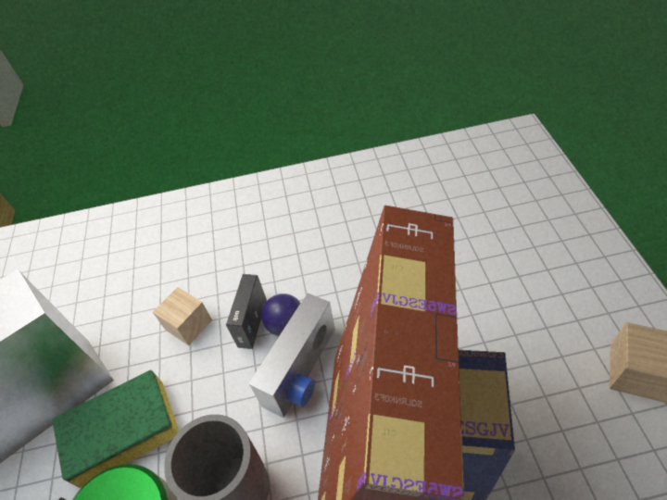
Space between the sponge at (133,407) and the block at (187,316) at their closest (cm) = 4
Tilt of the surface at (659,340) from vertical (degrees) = 90
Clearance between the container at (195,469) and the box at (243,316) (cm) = 10
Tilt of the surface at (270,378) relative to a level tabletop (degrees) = 0
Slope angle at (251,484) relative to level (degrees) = 88
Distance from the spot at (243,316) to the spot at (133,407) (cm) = 12
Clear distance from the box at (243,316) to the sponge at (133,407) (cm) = 8
